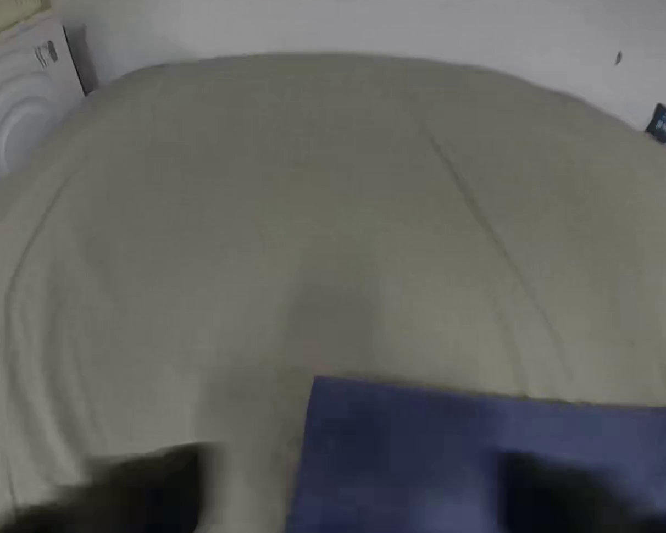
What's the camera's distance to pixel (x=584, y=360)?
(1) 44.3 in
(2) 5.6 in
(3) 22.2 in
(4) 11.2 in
(2) 5.6 in
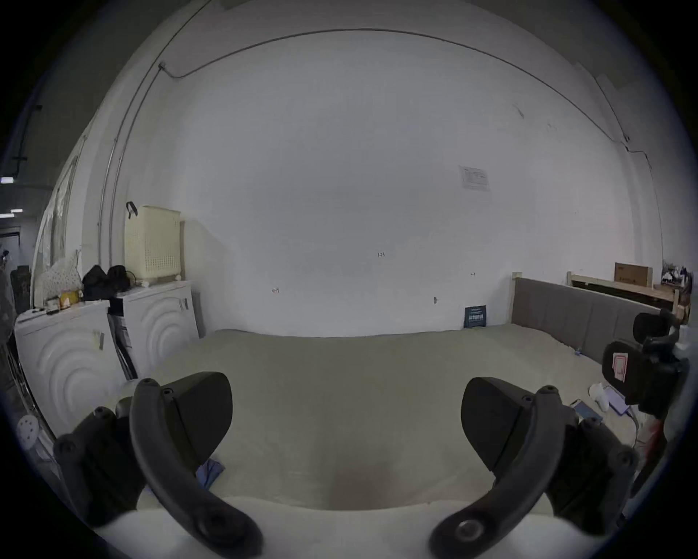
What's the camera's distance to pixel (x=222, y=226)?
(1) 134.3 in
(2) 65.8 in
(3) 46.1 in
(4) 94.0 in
(3) 46.1 in
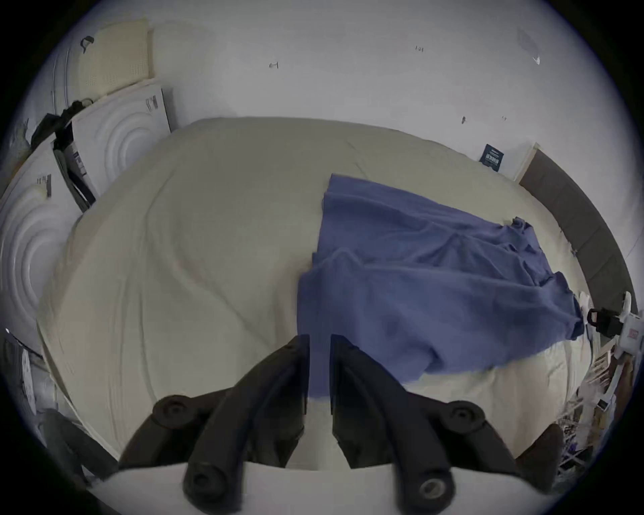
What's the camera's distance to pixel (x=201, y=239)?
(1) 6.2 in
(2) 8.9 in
(2) 8.9 in
